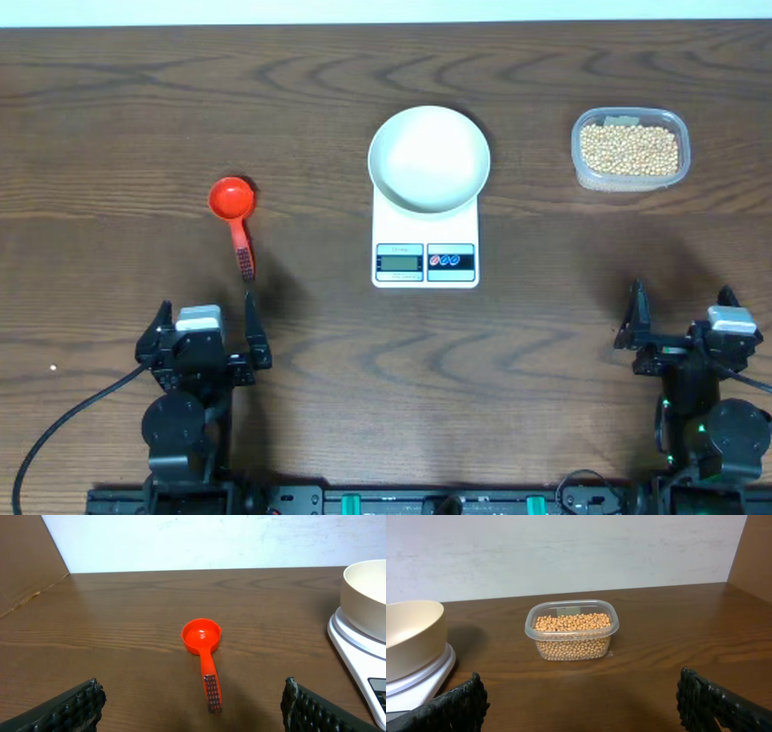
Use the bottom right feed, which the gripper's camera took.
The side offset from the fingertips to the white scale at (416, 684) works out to 0.239m to the left.
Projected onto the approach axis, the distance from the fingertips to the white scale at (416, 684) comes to 0.150m.
